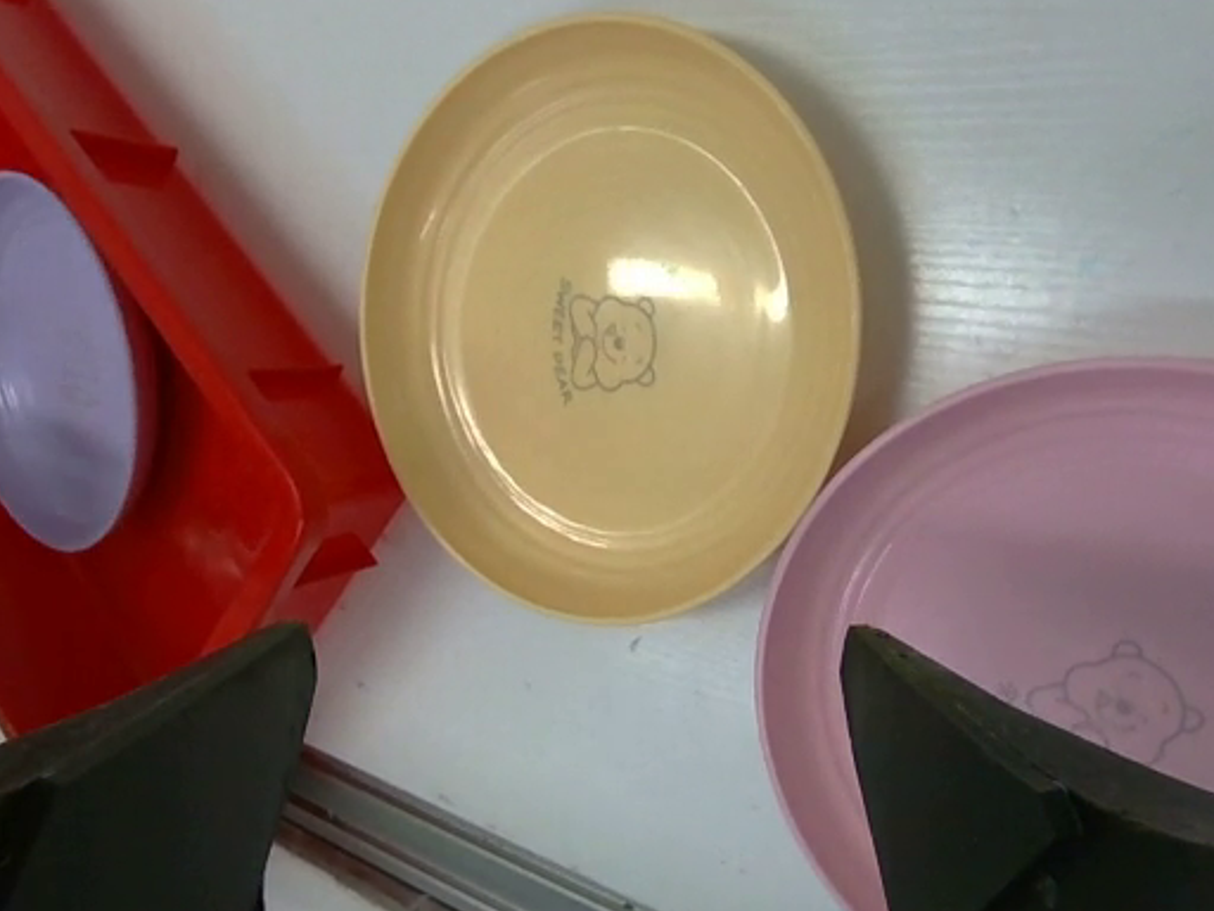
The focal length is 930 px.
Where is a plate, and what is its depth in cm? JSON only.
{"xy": [612, 319], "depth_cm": 33.1}
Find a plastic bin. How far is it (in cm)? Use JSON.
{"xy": [152, 587], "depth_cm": 51.7}
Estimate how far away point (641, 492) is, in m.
0.337
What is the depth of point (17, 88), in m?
0.378
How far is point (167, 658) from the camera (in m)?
0.522
